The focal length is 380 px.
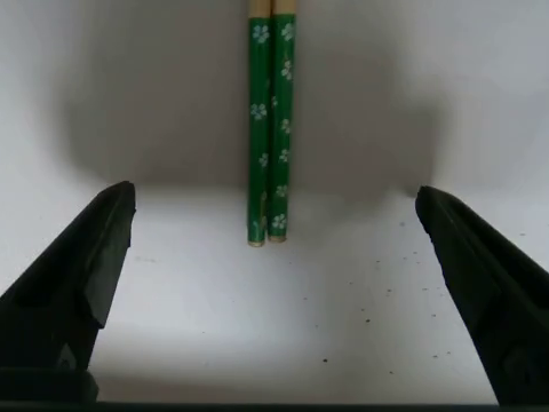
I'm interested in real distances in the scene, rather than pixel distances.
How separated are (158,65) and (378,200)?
0.333 feet

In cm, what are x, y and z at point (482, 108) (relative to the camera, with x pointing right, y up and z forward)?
(7.9, 3.7, 14.7)

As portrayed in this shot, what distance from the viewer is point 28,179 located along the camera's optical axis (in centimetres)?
14.7

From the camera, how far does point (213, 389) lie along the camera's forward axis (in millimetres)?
186

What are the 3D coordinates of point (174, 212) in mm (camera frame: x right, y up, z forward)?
(-42, -3, 156)

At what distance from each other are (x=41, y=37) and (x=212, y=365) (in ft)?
0.520

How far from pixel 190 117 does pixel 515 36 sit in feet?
0.398

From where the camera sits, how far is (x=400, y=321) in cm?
17.7

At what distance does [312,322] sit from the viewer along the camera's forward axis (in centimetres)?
17.6

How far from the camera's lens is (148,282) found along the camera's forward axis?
0.545 feet

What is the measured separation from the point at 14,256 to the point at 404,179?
16.7 centimetres

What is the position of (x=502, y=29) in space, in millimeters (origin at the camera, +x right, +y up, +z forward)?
(81, 63, 137)

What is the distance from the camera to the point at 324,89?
14.2cm

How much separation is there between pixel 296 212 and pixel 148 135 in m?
0.068

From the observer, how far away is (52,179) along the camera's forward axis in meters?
0.148

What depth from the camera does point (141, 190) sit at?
5.99 inches

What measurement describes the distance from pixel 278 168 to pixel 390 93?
5.1cm

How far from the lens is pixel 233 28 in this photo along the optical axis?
5.29 inches
